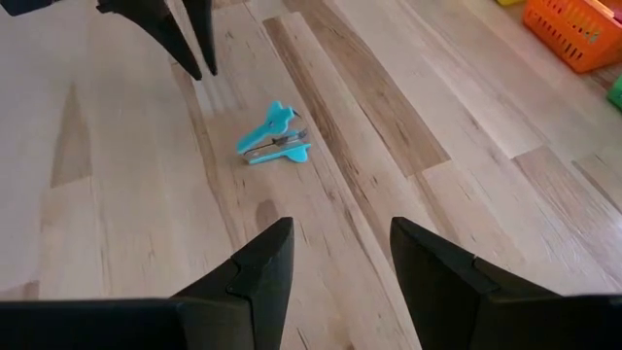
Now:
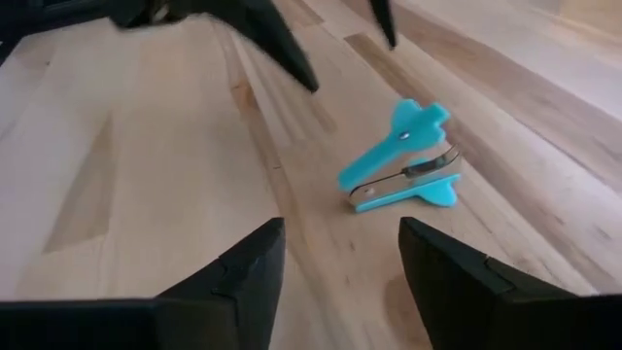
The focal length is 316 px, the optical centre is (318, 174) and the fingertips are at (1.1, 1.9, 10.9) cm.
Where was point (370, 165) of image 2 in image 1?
[254, 140]
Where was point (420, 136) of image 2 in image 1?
[277, 126]
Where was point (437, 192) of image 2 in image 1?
[297, 153]
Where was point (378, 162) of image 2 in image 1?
[257, 138]
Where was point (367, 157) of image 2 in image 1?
[253, 134]
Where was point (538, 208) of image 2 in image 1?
[349, 164]
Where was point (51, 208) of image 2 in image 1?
[45, 156]
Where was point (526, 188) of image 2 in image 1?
[347, 151]
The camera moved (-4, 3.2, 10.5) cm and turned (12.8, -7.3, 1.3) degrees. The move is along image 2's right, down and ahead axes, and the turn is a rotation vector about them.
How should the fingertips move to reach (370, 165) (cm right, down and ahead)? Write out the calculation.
In image 1: (254, 140)
Lens distortion: small
With the camera's turn undone = (254, 140) rotated by (-12.8, 7.3, -1.3) degrees = (295, 212)
Disparity in x = 295 - 370 = -75 px
Pixels from centre = 295 - 318 = -23 px
Depth = (focal length × move right - pixels from centre × move ahead) / disparity = (316 × (-4) - (-23) × 10.5) / (-75) = (-1264 - (-241.5)) / (-75) = -1022.5 / (-75) = 13.6 cm
Right of the camera = (x - centre x) × depth / focal length = (370 - 318) × 13.6 / 316 = 2.2 cm
Down from the camera = (y - centre y) × depth / focal length = (165 - 174) × 13.6 / 316 = -0.4 cm
From the fingertips = (right, down, depth) - fingertips = (2.2, -0.4, 13.6) - (1.1, 1.9, 10.9) = (1.1, -2.3, 2.7) cm
Is that point where the fingertips would close? no
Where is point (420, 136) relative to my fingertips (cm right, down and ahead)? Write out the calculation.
In image 1: (277, 126)
Lens distortion: small
With the camera's turn undone = (277, 126) rotated by (-12.8, 7.3, -1.3) degrees = (318, 198)
Disparity in x = 318 - 420 = -102 px
Pixels from centre = 318 - 318 = 0 px
Depth = (focal length × move right - pixels from centre × move ahead) / disparity = (316 × (-4) - 0 × 10.5) / (-102) = (-1264 - 0) / (-102) = -1264 / (-102) = 12.4 cm
Right of the camera = (x - centre x) × depth / focal length = (420 - 318) × 12.4 / 316 = 4.0 cm
Down from the camera = (y - centre y) × depth / focal length = (136 - 174) × 12.4 / 316 = -1.5 cm
From the fingertips = (right, down, depth) - fingertips = (4.0, -1.5, 12.4) - (1.1, 1.9, 10.9) = (2.9, -3.4, 1.5) cm
Is that point where the fingertips would close? no
